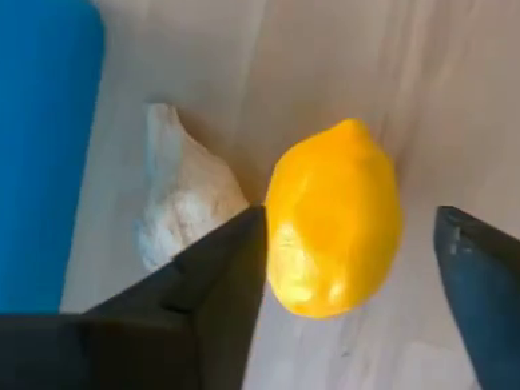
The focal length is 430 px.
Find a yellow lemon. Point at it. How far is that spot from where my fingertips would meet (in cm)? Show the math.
Where the fingertips would meet: at (357, 229), depth ≈ 11.0 cm
Yellow lemon: at (333, 203), depth ≈ 13.3 cm
Forward = object depth - fingertip depth = 13.3 - 11.0 = 2.3 cm
Right of the fingertips ≈ -0.5 cm
Down from the fingertips ≈ -0.4 cm
Distance = sqrt(forward^2 + right^2 + down^2) = sqrt(2.3^2 + (-0.5)^2 + (-0.4)^2) = 2.4 cm
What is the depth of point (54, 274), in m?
0.173
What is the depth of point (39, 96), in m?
0.127
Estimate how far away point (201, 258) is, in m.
0.074
